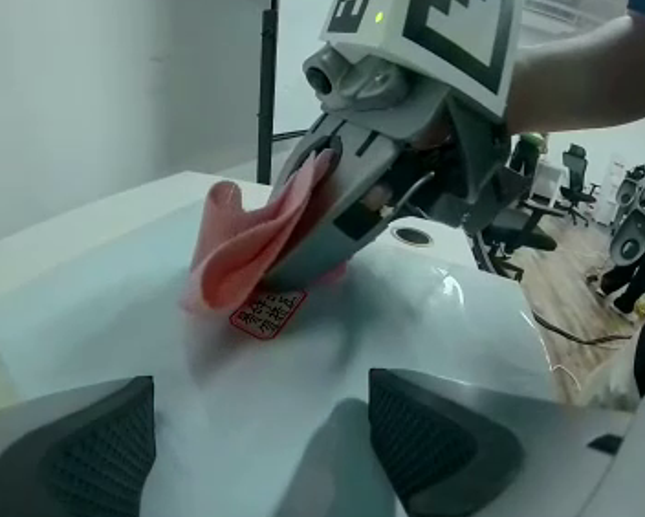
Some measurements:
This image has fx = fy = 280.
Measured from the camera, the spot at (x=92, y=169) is 49.3 cm away.
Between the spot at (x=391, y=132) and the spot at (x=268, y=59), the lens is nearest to the spot at (x=391, y=132).
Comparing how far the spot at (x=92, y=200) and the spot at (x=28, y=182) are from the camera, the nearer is the spot at (x=28, y=182).
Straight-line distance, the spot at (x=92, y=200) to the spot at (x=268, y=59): 56.0 cm.
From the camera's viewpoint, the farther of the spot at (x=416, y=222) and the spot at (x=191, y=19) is the spot at (x=191, y=19).
